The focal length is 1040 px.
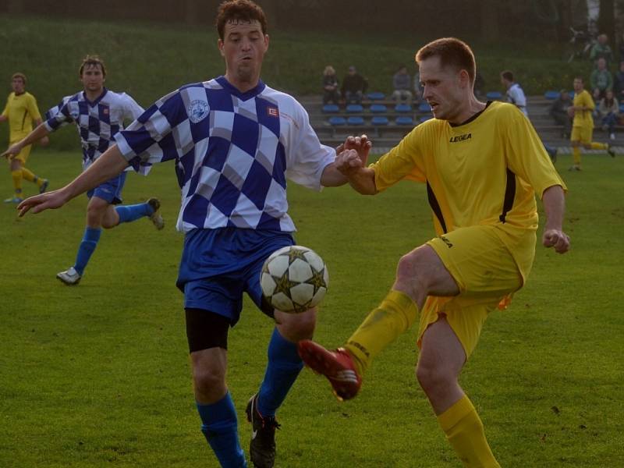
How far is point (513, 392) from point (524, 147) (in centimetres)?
248

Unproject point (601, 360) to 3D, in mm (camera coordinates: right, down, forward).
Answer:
(2147, 939, 7688)

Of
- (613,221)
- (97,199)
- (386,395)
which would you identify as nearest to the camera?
(386,395)

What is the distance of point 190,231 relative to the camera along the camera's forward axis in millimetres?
5375

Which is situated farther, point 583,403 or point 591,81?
point 591,81

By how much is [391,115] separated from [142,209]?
75.2 ft

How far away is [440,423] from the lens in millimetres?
4930

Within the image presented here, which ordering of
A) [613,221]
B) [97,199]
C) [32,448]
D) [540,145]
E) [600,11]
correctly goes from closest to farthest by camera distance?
[540,145], [32,448], [97,199], [613,221], [600,11]

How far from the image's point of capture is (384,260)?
12297mm

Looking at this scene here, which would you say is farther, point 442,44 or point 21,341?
point 21,341

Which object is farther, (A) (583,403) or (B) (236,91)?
(A) (583,403)

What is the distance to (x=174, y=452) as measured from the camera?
5781 mm

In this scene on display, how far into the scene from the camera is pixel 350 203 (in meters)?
18.3

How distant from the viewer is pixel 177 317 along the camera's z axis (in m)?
9.38

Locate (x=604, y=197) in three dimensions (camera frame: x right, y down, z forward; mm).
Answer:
(5270, -654, 18719)

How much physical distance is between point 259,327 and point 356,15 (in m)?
42.1

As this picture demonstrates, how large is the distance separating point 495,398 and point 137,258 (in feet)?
22.1

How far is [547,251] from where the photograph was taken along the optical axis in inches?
516

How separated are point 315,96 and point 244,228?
107ft

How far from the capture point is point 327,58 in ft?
131

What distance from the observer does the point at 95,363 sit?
7.76m

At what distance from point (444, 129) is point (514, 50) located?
42310 millimetres

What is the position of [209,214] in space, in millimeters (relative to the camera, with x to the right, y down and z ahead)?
(-525, -102, 5309)
